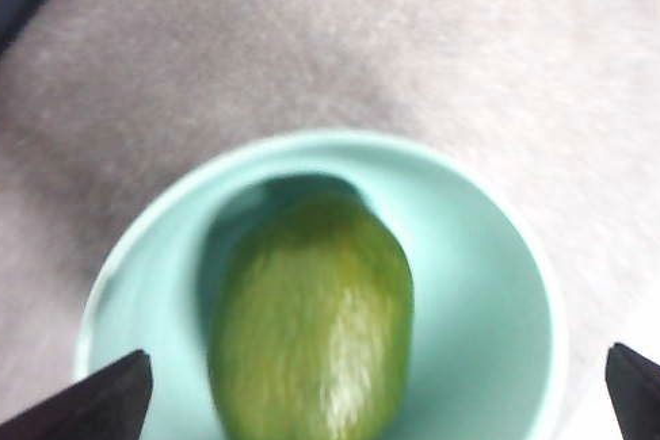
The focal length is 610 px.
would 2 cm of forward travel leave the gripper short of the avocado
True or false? True
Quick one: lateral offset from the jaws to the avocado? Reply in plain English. 1.9 cm to the left, more or less.
